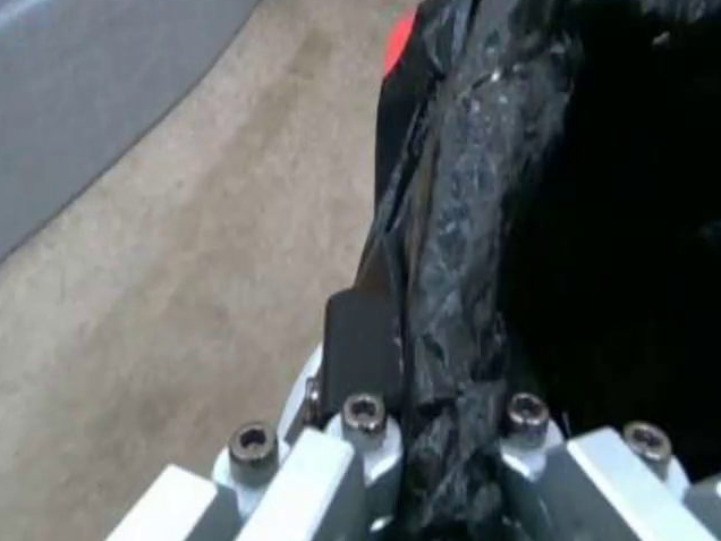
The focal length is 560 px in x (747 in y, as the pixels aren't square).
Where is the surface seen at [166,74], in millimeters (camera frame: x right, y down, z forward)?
(-223, -169, 638)

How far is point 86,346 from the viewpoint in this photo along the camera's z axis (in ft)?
1.669

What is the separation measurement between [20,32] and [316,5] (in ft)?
1.481

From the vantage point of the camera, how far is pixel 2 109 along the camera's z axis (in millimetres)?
475

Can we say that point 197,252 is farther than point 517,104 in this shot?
Yes

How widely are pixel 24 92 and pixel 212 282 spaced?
0.688 feet

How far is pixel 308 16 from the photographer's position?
31.93 inches

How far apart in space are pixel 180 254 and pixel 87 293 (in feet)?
0.304

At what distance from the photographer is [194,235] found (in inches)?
23.26

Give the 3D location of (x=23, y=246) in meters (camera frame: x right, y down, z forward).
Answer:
(-0.337, -0.018, 0.549)

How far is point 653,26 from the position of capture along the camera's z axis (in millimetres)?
134

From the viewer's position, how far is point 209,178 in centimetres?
63.1

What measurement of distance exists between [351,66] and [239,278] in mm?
317

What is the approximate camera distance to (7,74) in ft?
1.533

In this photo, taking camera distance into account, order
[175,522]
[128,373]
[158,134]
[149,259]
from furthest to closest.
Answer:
[158,134] > [149,259] > [128,373] > [175,522]

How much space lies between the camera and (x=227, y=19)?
721 millimetres

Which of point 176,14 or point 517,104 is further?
point 176,14

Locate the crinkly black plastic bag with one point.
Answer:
(677, 159)
